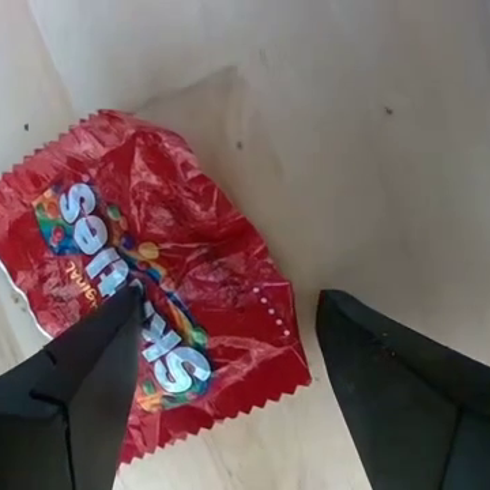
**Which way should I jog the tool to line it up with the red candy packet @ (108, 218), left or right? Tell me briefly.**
Left, that's it.

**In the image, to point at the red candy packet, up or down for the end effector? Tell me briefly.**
Looks like up.

